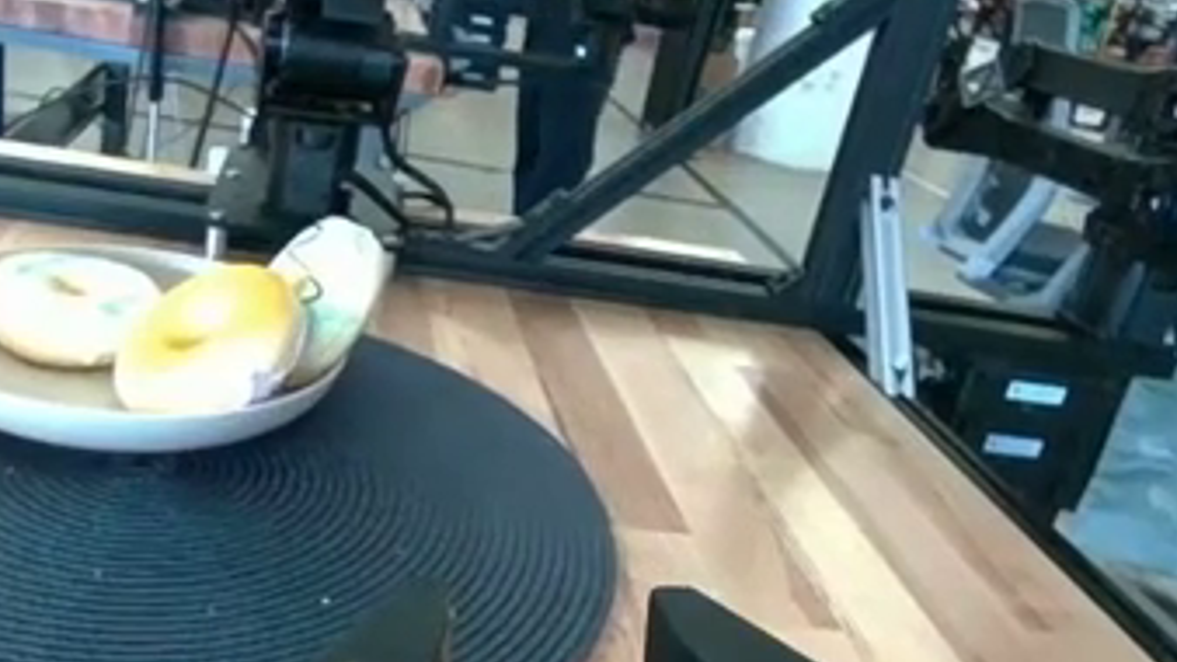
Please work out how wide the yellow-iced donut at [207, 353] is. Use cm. Somewhere near 7.8 cm.
